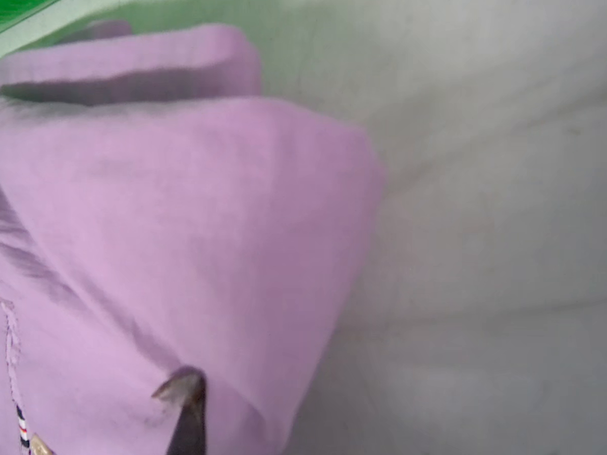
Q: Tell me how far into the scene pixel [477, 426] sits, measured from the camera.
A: Looks like 0.084 meters.
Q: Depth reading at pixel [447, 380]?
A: 0.085 meters, roughly.
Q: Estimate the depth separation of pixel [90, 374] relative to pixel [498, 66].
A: Pixel [90, 374] sits 0.033 meters further back.
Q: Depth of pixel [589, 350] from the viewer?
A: The depth is 0.075 meters.
